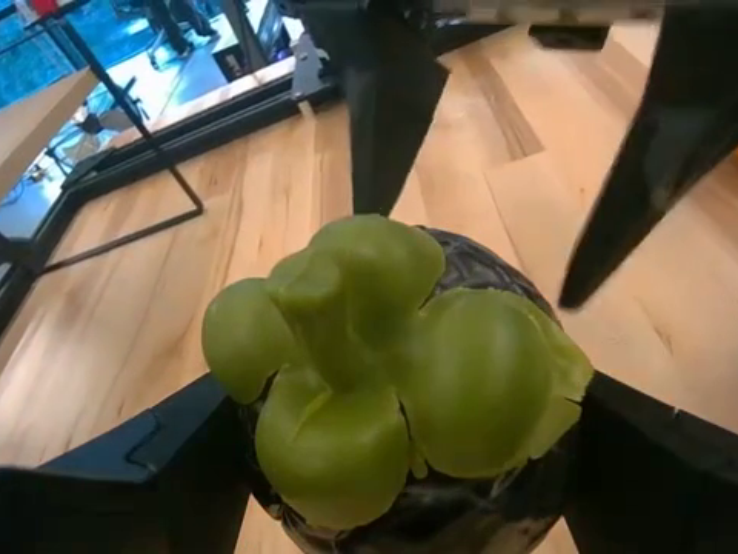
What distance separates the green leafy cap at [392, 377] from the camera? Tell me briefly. Somewhere near 7.3 cm.
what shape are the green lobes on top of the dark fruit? they're rounded and a bit domed, like thick petals.
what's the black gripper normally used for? grabbing and holding things
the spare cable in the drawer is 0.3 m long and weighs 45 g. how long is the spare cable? 0.3 m
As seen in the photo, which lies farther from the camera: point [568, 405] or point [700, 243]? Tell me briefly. Point [700, 243], it's more distant.
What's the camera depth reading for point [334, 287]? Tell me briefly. Roughly 7.1 cm from the viewpoint.
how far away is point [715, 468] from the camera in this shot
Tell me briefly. It's 5.9 cm away.
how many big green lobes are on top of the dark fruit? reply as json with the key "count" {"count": 4}
